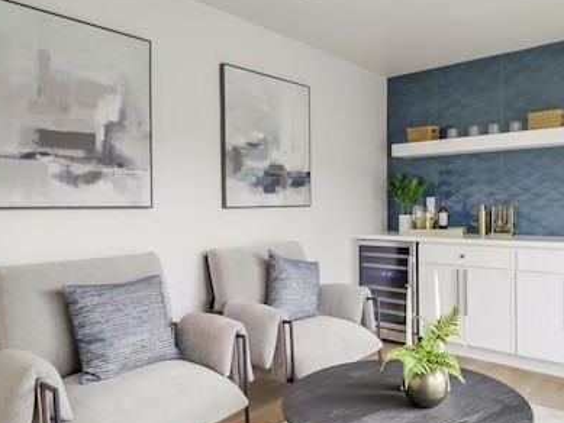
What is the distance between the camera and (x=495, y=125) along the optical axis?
404 centimetres

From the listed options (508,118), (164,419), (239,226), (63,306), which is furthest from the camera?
(508,118)

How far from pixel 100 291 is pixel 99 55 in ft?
4.22

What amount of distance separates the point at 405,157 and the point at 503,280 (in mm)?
1615

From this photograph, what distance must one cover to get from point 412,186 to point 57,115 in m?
3.14

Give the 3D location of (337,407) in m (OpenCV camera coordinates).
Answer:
(0.20, 0.71, 1.74)

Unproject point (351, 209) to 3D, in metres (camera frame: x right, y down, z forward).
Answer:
(0.65, -0.02, 4.47)

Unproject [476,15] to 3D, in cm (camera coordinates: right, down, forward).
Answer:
(134, -135, 327)

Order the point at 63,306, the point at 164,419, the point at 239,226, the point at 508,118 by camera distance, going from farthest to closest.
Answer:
the point at 508,118 → the point at 239,226 → the point at 63,306 → the point at 164,419

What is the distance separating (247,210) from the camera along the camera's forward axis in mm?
3498

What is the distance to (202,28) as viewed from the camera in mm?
3207

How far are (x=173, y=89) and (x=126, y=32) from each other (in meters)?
0.40

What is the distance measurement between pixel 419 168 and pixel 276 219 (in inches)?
70.4

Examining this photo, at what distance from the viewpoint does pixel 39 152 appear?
8.10ft

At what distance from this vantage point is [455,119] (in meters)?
4.43

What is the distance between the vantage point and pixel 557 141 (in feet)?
11.8

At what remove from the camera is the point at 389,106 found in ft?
16.2

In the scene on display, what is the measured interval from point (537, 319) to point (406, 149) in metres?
1.88

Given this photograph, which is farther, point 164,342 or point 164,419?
point 164,342

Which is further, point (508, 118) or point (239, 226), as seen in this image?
point (508, 118)

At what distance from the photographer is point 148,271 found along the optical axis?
2654mm

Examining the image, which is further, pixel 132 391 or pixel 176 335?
pixel 176 335

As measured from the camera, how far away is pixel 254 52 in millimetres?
3537
